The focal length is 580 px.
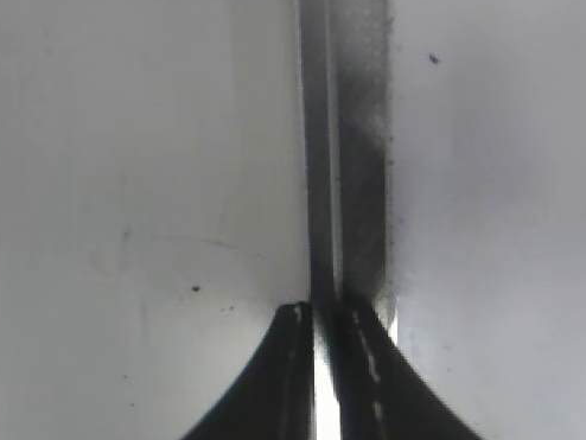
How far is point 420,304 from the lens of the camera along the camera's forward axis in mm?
125

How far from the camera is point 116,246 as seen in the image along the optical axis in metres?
0.122

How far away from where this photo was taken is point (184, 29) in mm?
109

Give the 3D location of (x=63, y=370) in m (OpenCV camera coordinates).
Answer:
(-0.050, 0.033, 0.131)

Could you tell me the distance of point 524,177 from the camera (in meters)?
0.118

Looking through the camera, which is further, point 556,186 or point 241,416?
point 556,186

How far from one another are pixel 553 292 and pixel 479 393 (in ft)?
0.091

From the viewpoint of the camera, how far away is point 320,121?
0.114m

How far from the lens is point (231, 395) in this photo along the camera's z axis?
0.087 meters

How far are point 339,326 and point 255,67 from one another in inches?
2.07

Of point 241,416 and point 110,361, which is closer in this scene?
point 241,416

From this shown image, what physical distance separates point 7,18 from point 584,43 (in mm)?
108

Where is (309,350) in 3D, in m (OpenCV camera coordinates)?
(0.003, 0.025, 0.111)

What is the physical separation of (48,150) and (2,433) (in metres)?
0.066

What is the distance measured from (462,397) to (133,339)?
7.3cm

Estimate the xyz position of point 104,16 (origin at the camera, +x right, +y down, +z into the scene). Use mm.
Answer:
(-35, -38, 108)

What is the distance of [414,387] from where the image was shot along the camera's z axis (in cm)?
8.7

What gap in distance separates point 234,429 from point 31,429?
7.9 centimetres

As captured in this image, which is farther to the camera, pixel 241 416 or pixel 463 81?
pixel 463 81

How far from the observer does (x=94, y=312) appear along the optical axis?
127mm

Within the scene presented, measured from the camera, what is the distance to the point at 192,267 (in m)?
0.123
